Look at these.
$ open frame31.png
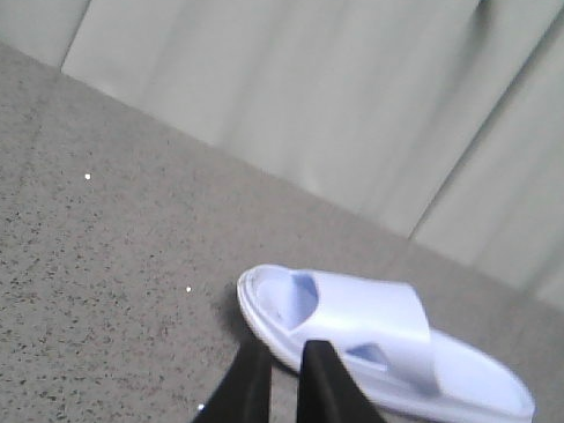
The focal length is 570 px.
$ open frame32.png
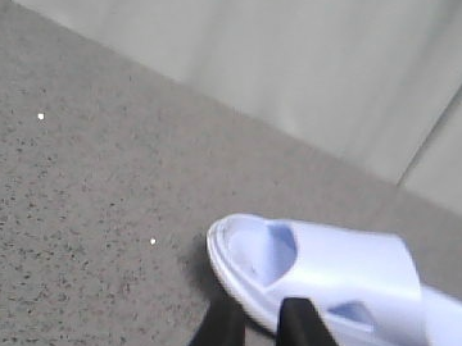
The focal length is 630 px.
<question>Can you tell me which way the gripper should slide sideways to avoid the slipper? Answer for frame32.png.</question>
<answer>left</answer>
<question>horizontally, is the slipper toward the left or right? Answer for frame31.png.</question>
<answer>right</answer>
